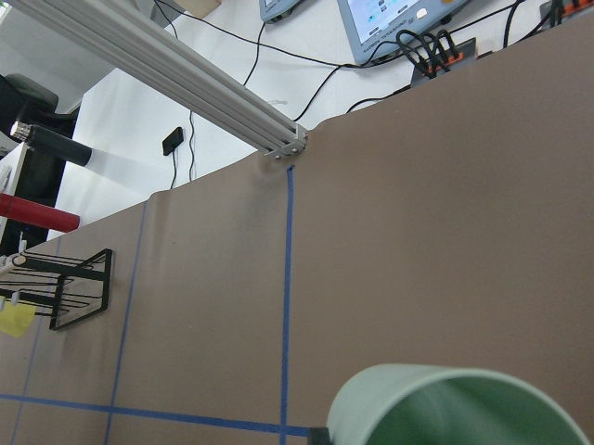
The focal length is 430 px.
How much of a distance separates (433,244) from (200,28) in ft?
3.327

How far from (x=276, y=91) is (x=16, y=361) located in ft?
3.068

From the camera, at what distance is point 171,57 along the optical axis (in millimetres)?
457

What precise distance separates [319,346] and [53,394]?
2.312 ft

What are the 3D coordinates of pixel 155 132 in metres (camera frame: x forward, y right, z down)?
(1.189, -0.393, -0.247)

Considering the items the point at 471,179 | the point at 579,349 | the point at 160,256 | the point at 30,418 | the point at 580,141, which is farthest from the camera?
the point at 30,418

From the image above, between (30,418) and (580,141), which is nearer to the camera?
(580,141)

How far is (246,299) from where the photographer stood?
2.026 ft

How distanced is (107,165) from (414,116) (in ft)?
3.590

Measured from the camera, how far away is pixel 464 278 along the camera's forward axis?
429 millimetres

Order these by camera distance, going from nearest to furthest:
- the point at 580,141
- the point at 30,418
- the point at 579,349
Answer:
the point at 579,349, the point at 580,141, the point at 30,418

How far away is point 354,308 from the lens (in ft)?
1.642

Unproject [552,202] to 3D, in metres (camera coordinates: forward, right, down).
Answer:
(0.398, 0.238, -0.017)

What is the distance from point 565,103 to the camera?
41.5 centimetres

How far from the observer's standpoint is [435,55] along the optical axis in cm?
59.8

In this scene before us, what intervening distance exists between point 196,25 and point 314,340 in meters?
1.028

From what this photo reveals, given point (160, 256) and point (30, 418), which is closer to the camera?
point (160, 256)

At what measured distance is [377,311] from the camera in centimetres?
48.0

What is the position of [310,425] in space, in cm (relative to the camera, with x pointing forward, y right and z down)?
(49.2, 1.5, 23.6)

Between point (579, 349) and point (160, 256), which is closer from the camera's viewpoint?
point (579, 349)

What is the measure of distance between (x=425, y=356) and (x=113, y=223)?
30.00 inches

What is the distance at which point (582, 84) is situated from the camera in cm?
41.0

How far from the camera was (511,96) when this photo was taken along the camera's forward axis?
0.451 m
